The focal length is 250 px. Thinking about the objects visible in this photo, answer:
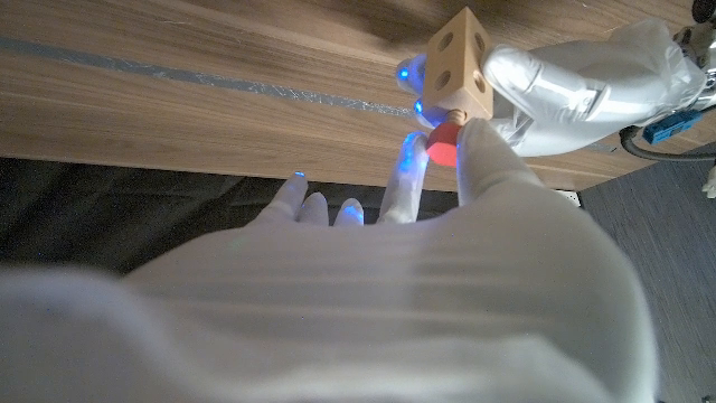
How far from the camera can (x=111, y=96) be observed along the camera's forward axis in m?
0.32

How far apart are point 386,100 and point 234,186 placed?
370 mm

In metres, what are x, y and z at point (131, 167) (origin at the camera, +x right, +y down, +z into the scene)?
(-0.441, -0.075, 0.475)

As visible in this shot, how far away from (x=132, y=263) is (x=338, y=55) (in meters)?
0.49

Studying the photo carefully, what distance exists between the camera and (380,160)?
0.54m

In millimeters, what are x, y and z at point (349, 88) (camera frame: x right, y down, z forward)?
(-18, -155, 345)

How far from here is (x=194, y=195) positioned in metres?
0.51

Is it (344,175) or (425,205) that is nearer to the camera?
(344,175)

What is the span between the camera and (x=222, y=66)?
0.30 meters

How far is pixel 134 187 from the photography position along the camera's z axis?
1.561ft

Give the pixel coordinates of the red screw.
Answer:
(444, 141)

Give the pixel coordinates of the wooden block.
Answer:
(459, 64)

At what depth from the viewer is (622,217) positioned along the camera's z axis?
1.75 metres

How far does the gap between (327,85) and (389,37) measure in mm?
99

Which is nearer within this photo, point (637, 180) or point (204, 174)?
point (204, 174)

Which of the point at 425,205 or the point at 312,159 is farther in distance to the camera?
the point at 425,205

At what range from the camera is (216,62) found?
0.29 m

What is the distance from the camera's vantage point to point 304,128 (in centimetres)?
41.4

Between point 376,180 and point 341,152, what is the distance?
15.8 cm
